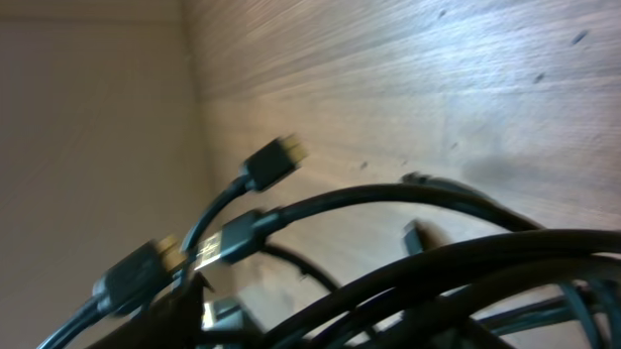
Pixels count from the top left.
1. How much more depth does the surface at column 207, row 85 have than the surface at column 440, row 177? Report lengths in inches. Digits only.
15.8
2. Estimate the camera's range to the surface at column 65, row 88. Report lengths in inches. Digits only.
23.7
3. So how far away from us is the surface at column 148, row 77 in this picture? Report lengths in inches. Digits only.
26.5
4. how far is it the surface at column 536, row 179 to the surface at column 440, row 177
Report lengths in inches. Digits only.
2.6
5. Which of these two is further from the camera: the surface at column 112, row 81, the surface at column 385, row 162?
surface at column 112, row 81
6. What depth would a depth sensor at the camera report for the surface at column 536, row 179? Report lengths in inches. Digits only.
7.7
